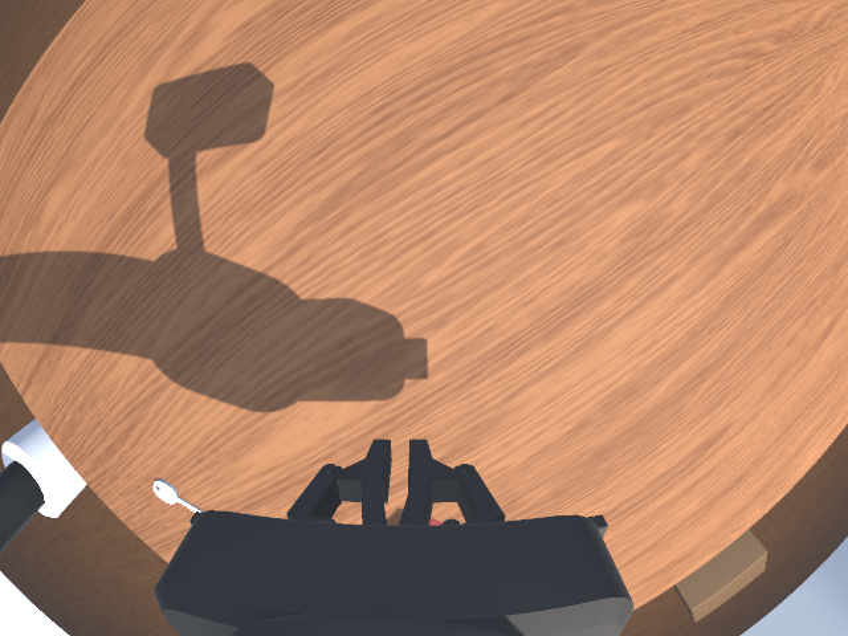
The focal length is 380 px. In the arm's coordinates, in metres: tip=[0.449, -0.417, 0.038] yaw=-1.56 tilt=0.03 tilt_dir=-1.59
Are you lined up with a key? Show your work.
Key: at (171, 494)
Spot straight below the gripper: (401, 396)
Gap right in the picture ≈ -0.175 m
Gap up in the picture ≈ -0.087 m
Picture right, in the arm's axes = (cos(yaw), sin(yaw)) = (cos(-1.56), sin(-1.56)) = (0.011, -1.000)
Picture up, in the arm's axes = (-sin(yaw), cos(yaw)) = (1.000, 0.011)
Move = gap right · picture right + gap up · picture up = -0.175 · (0.011, -1.000) + (-0.087) · (1.000, 0.011) = (-0.089, 0.174) m
New position = tip + move = (0.449, -0.417) + (-0.089, 0.174) = (0.360, -0.243) m
Length of the move = √((-0.089)² + 0.174²) = 0.195 m
Lined up (within 0.02 m)? 0.195 ≥ 0.02, so no
